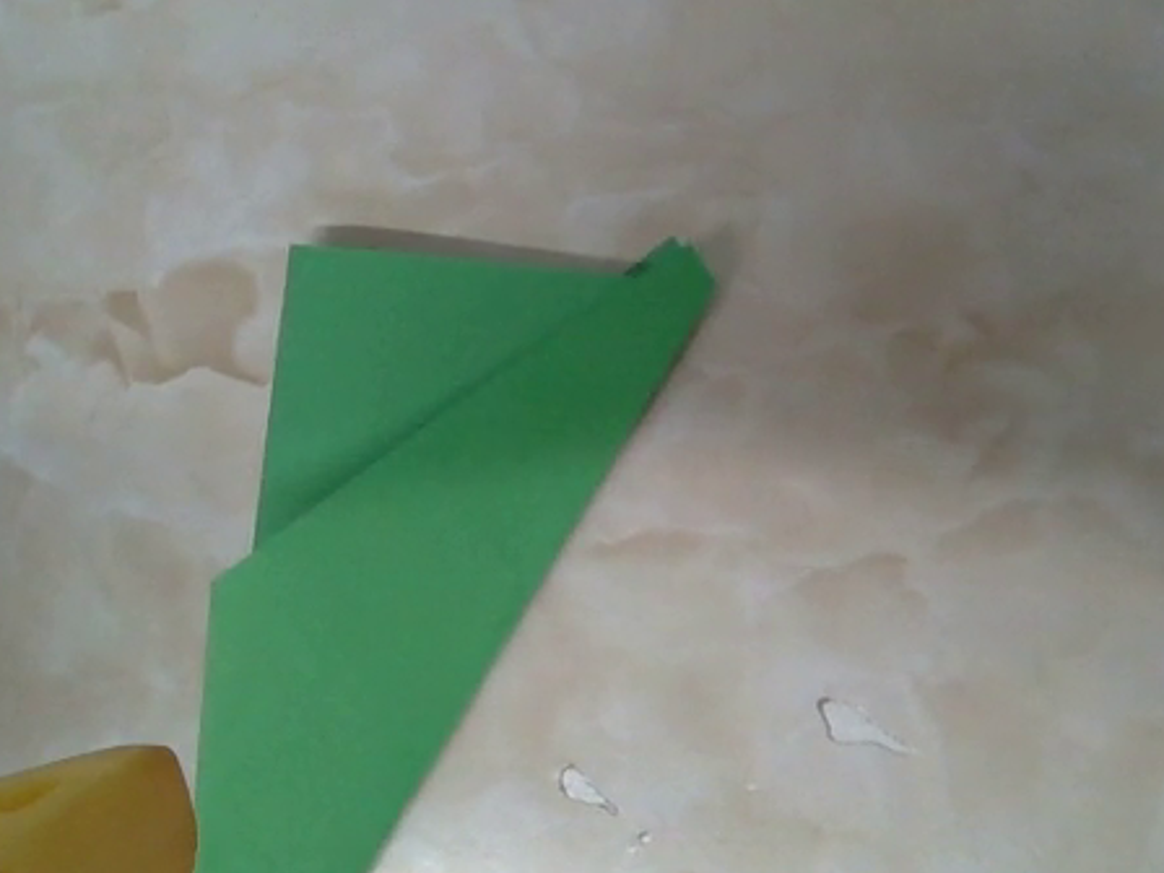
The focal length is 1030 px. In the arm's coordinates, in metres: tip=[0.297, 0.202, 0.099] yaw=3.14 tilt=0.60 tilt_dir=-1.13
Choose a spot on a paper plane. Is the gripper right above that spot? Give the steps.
Paper plane: pixel (419, 562)
Spot straight below the gripper: (836, 653)
Gap right in the image ≈ -0.076 m
Gap up in the image ≈ 0.016 m
Image right, in the arm's axes = (cos(yaw), sin(yaw)) = (cos(3.14), sin(3.14)) = (-1.000, 0.002)
Image up, in the arm's axes = (-sin(yaw), cos(yaw)) = (-0.002, -1.000)
Move = gap right * image right + gap up * image up = -0.076 * (-1.000, 0.002) + 0.016 * (-0.002, -1.000) = (0.076, -0.016) m
New position = tip + move = (0.297, 0.202) + (0.076, -0.016) = (0.373, 0.186) m
Distance to move = sqrt(0.076^2 + (-0.016)^2) = 0.078 m
Lined up (within 0.02 m)? 0.078 >= 0.02, so no
